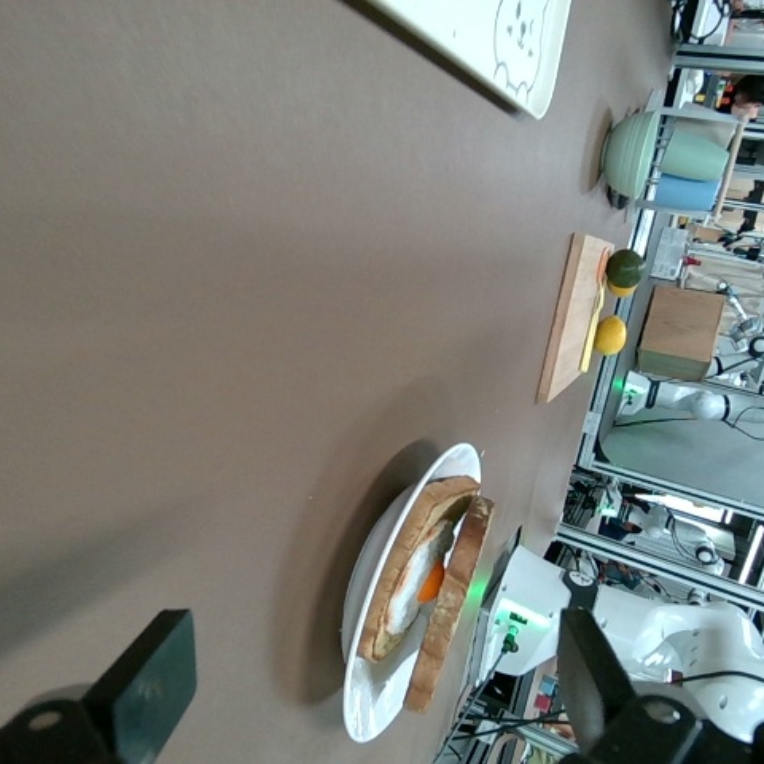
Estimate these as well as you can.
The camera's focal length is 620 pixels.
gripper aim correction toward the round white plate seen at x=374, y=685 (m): left by 0.022, down by 0.183
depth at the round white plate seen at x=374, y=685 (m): 0.456
